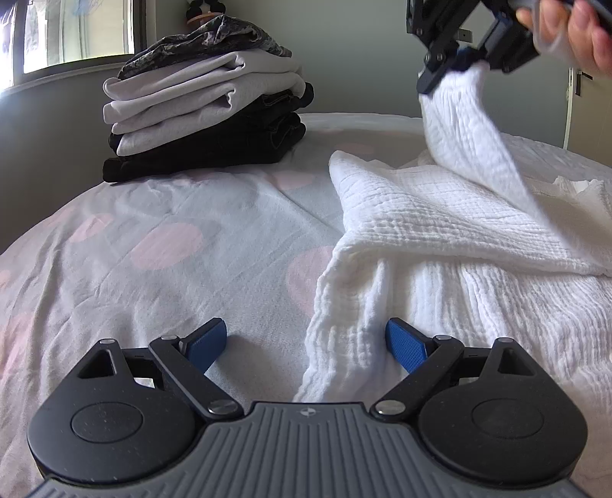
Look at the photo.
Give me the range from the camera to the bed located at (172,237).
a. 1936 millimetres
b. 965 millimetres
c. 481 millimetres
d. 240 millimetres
d
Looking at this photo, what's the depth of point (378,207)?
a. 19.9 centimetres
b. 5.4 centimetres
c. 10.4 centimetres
a
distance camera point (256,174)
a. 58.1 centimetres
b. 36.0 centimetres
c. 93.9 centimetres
b
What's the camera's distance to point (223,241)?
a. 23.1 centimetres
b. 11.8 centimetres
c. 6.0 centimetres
a
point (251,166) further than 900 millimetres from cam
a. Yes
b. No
b
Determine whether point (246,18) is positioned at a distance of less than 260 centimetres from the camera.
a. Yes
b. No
a
